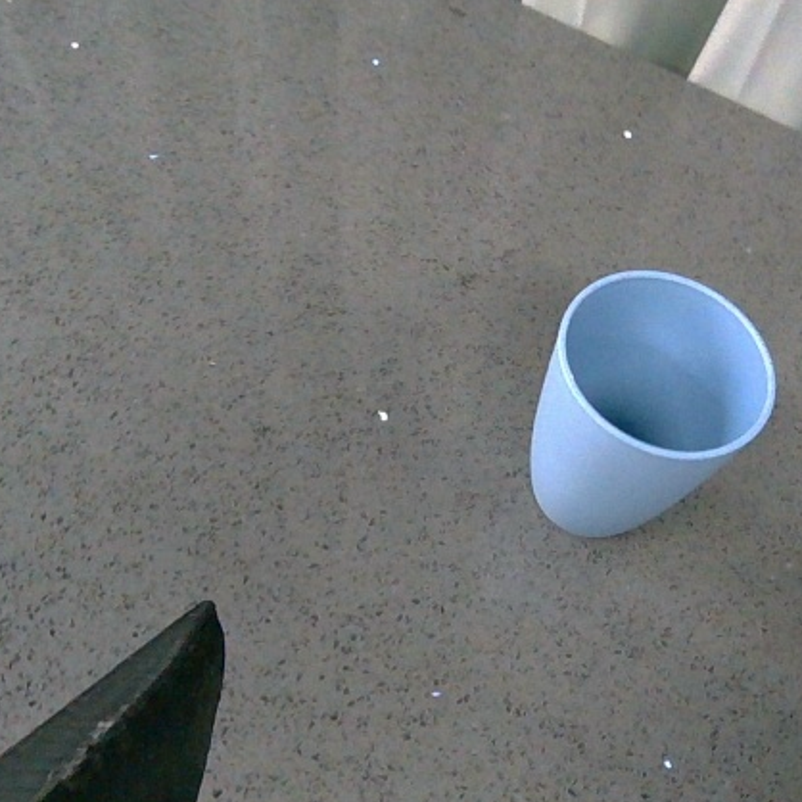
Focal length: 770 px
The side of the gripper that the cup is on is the right.
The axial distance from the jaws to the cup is 0.220 meters.
